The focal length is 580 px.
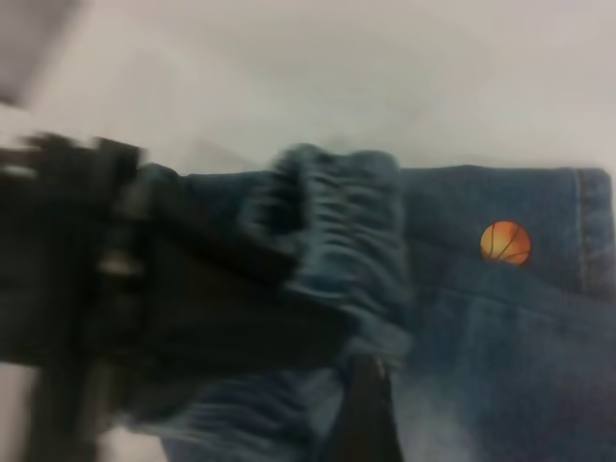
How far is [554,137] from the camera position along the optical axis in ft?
1.122

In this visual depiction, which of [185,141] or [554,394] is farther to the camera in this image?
[185,141]

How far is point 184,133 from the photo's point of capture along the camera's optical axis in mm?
434

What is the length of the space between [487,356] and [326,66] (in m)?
0.216

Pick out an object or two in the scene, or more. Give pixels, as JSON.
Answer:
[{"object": "waistband", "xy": [337, 222]}]

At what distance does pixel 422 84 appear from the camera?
1.230ft

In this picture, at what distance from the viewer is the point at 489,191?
1.149 ft

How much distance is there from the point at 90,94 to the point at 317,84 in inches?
7.59

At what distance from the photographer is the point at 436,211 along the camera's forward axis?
35.8 centimetres

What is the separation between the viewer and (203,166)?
0.423 metres

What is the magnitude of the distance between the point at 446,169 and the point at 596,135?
8.4 centimetres

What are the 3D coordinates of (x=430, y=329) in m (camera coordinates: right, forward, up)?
(0.072, 0.332, -0.053)

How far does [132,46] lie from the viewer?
1.527 feet

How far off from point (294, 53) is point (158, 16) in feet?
0.410

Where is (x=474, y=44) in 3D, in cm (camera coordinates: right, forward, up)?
(10.7, 36.7, 11.9)

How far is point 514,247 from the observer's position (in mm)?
340
